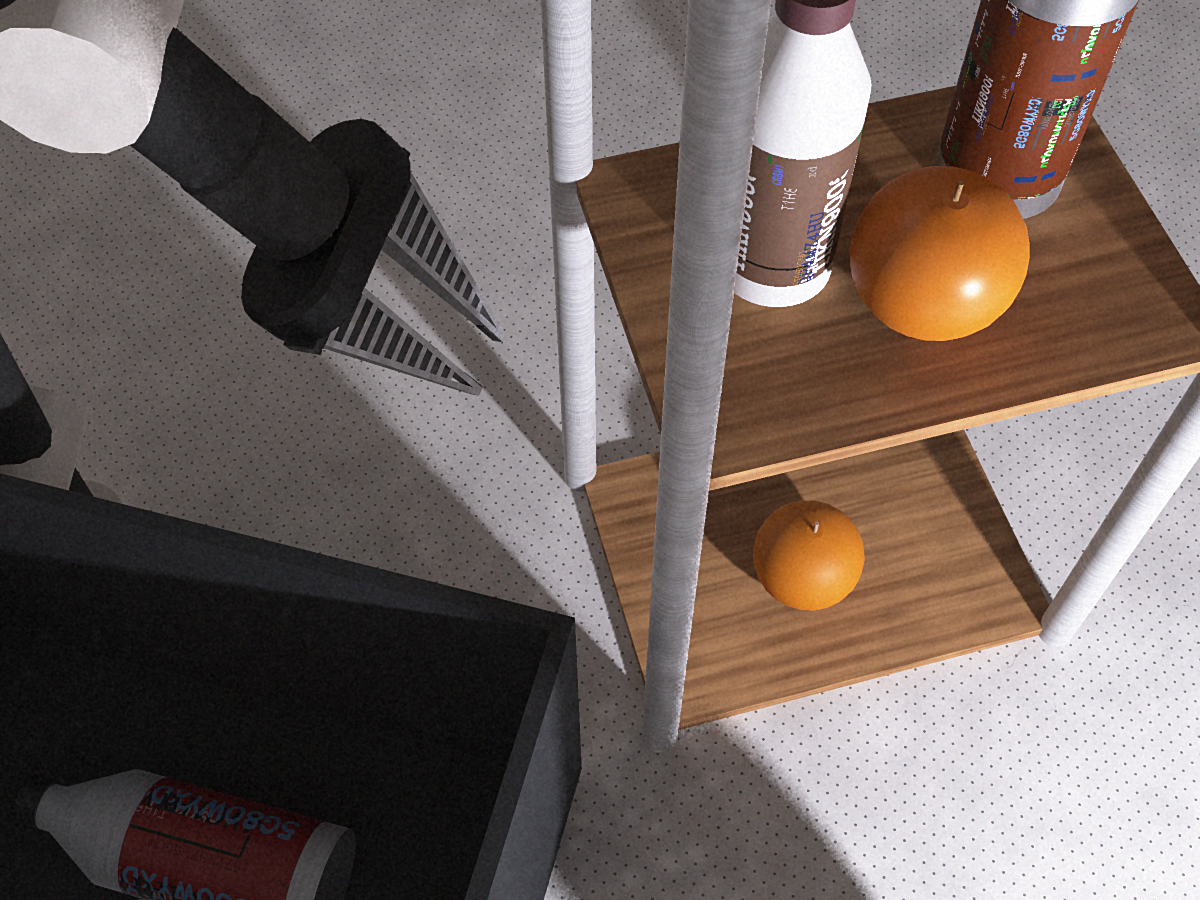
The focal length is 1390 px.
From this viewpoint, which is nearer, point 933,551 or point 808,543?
point 808,543

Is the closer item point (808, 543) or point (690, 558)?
point (690, 558)

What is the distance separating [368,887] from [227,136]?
0.46 metres

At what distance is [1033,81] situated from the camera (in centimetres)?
59.7

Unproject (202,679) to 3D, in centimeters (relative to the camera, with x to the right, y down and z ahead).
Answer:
(-24.9, 14.4, 87.1)

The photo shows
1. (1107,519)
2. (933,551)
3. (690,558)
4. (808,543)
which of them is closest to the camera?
(690,558)

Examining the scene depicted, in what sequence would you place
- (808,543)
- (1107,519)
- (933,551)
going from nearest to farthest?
(1107,519)
(808,543)
(933,551)

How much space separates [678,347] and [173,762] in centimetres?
50.8

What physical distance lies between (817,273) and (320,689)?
1.298 ft

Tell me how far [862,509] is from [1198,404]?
0.30 m

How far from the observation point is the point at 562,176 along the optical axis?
0.68 meters

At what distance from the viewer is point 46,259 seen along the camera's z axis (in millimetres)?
1056

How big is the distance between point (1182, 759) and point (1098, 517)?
6.67 inches

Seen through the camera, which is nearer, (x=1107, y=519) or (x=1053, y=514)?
(x=1107, y=519)

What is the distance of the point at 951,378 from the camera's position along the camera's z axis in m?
0.62

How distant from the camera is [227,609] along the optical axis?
751 millimetres

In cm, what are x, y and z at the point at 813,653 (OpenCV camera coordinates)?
(13.4, 12.8, 87.4)

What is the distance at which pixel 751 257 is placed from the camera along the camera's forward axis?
62.0 cm

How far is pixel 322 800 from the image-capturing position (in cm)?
83.4

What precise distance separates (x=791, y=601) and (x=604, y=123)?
1.518 feet

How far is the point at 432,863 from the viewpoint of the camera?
2.670ft

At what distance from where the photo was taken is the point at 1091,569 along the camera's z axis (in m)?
0.80

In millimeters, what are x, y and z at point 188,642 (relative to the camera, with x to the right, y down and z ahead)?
(-242, 113, 817)
